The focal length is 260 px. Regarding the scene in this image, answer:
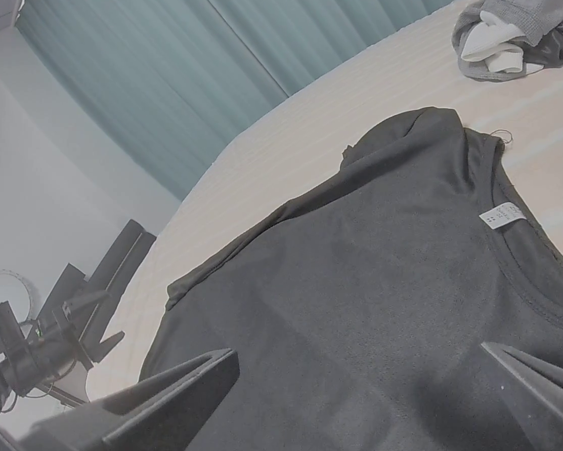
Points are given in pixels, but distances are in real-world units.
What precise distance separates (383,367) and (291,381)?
8.3 centimetres

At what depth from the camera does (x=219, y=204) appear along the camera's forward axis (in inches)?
28.44

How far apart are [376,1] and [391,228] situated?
1.499m

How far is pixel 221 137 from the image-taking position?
204.5 cm

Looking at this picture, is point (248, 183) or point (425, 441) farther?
point (248, 183)

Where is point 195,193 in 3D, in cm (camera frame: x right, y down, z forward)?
(-39.2, -14.0, 119.3)

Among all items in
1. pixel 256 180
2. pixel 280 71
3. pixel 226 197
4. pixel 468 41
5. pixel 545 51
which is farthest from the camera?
pixel 280 71

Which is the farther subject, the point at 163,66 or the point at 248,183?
the point at 163,66

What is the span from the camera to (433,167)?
22.0cm

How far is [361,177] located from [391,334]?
0.175m

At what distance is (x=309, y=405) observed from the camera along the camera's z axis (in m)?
0.173

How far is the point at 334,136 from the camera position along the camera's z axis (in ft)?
1.586

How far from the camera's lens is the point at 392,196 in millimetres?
243

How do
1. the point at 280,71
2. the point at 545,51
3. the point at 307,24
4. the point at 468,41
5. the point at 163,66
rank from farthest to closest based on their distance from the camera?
1. the point at 163,66
2. the point at 280,71
3. the point at 307,24
4. the point at 468,41
5. the point at 545,51

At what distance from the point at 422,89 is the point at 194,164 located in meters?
2.230

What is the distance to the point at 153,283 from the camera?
731 millimetres

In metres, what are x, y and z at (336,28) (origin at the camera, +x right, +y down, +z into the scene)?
(0.252, -1.110, 1.238)

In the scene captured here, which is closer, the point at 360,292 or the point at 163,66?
the point at 360,292

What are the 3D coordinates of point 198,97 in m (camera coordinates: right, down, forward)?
(-0.644, -0.916, 1.832)

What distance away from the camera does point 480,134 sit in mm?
191

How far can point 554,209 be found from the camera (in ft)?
0.393

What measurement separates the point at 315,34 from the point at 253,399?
5.455 ft

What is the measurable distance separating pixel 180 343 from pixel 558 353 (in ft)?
1.414
